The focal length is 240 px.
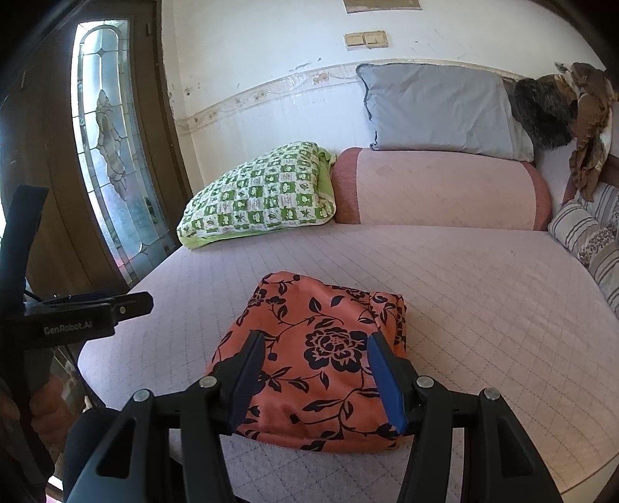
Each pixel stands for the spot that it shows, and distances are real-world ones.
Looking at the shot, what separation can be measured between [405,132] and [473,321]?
680 millimetres

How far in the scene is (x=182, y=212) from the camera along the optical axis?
115.0cm

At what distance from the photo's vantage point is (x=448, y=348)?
0.287 meters

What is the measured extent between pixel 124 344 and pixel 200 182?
1.139m

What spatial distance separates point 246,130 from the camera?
99.5cm

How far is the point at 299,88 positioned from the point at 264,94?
17.6cm

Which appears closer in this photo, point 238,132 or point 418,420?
point 418,420

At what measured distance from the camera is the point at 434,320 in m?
0.339

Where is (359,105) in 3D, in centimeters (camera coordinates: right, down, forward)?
(19.1, -68.8, 79.1)

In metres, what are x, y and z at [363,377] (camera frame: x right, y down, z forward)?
(0.050, 0.106, 0.218)

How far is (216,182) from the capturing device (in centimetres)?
74.6

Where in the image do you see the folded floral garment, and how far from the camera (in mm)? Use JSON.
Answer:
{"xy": [321, 372], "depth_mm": 236}

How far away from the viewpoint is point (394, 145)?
722mm

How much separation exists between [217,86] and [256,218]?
2.975ft

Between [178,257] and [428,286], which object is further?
[178,257]

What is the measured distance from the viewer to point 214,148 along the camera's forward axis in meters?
1.094

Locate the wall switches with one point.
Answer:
[366, 40]

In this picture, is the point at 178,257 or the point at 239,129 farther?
the point at 239,129

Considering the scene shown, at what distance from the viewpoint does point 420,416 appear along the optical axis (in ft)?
0.211
